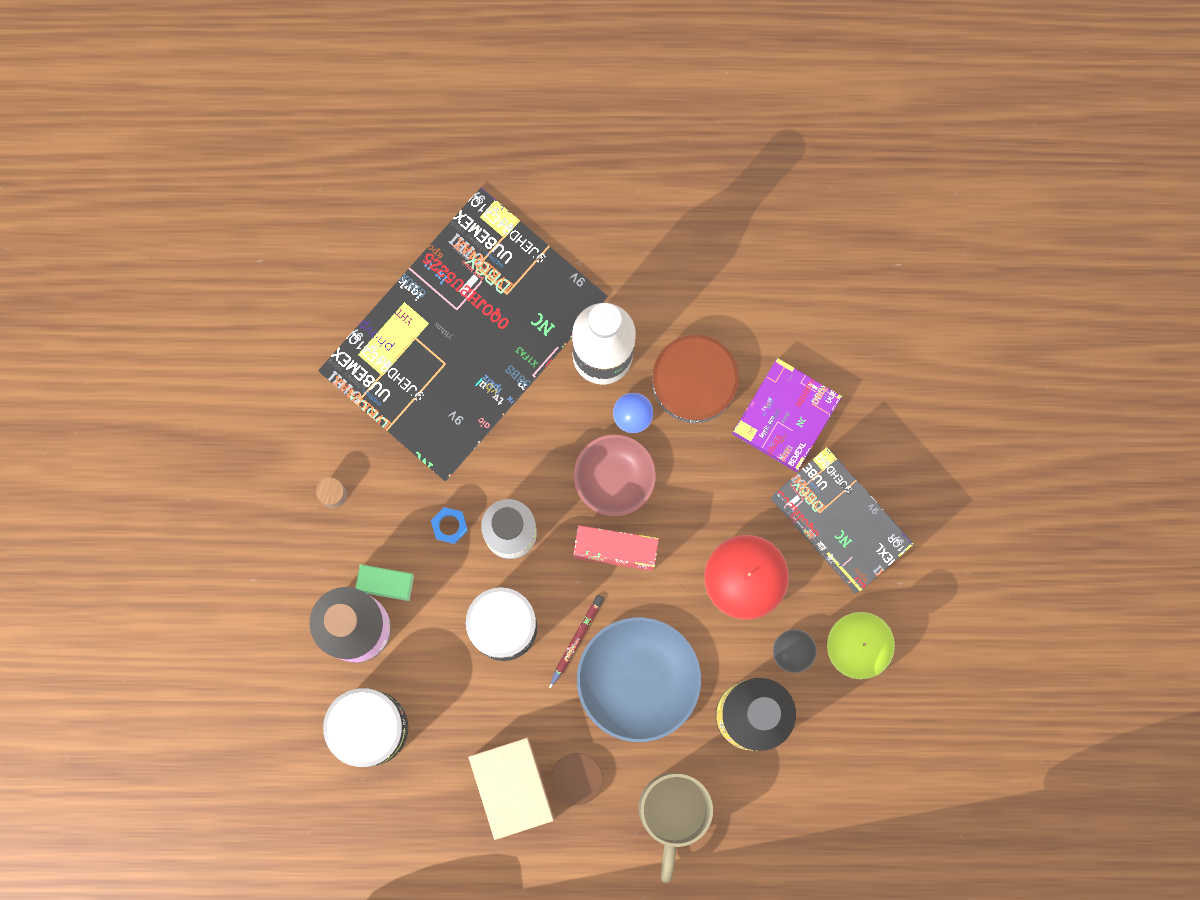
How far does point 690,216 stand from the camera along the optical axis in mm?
2716

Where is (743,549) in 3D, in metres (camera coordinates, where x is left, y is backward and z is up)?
(-0.138, -2.612, -0.096)

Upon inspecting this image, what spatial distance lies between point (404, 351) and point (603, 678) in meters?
0.379

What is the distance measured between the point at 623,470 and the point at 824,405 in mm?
209

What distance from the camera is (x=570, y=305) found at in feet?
8.845

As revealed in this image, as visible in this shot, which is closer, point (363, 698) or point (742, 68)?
point (363, 698)

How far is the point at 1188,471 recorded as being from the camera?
2.693m

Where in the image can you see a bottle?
(350, 625)

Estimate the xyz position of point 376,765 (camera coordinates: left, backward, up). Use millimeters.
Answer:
(218, -2641, -308)

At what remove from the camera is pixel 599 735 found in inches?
104.76

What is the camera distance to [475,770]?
2.582 m

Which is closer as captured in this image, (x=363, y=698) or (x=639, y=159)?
(x=363, y=698)

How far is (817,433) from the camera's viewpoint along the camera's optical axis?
2666 millimetres

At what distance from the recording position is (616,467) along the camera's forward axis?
268.5cm

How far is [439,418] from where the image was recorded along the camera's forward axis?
105.63 inches

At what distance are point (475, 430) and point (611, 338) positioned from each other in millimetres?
242

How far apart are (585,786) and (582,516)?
26.6cm
